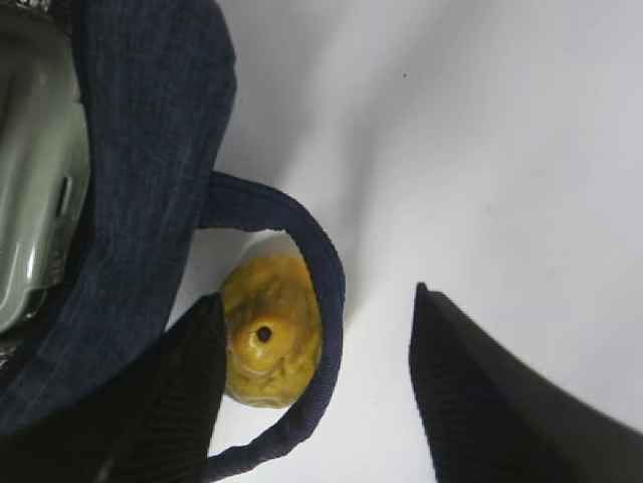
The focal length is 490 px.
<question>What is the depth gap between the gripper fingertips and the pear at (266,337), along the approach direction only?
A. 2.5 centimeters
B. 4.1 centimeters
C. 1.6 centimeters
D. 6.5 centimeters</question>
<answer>D</answer>
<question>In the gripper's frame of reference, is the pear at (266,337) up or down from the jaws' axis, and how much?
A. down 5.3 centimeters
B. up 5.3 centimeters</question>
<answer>A</answer>
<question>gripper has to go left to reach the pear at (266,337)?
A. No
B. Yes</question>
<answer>B</answer>
